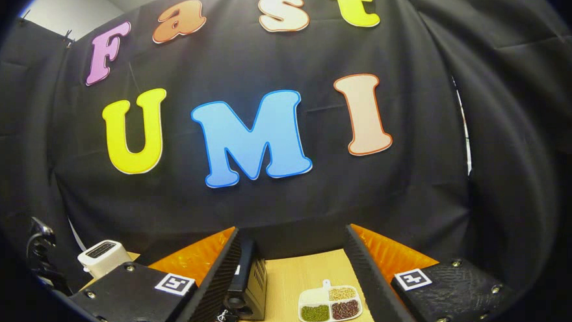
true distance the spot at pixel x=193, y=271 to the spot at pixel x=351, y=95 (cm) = 67
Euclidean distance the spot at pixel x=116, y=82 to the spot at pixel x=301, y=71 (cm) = 71
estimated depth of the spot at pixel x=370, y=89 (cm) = 62
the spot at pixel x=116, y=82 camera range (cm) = 54
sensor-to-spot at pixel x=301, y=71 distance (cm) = 62
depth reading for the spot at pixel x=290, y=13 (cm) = 59
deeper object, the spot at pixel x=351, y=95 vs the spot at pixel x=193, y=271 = spot at pixel x=351, y=95
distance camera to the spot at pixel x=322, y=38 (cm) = 60
